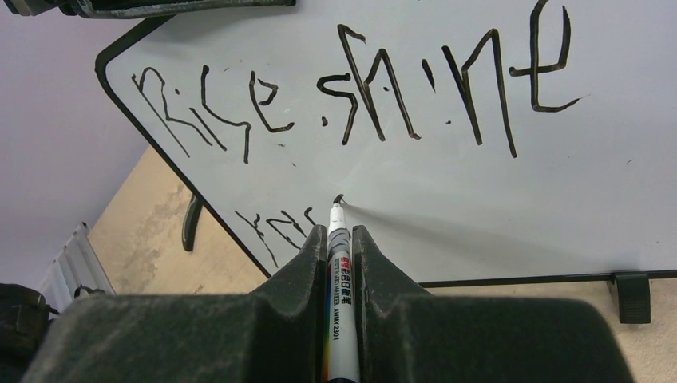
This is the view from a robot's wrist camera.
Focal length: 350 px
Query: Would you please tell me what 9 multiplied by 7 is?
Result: It is 63.
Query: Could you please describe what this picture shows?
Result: A dark gripper holds a white marker against a whiteboard that has handwriting in black ink on it.
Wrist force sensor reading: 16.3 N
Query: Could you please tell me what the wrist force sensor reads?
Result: The wrist force sensor reads 16.3 N.
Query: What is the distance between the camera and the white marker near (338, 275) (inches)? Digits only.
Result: 4.4
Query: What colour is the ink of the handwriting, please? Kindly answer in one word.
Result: Black
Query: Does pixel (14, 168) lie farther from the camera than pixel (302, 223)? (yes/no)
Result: yes
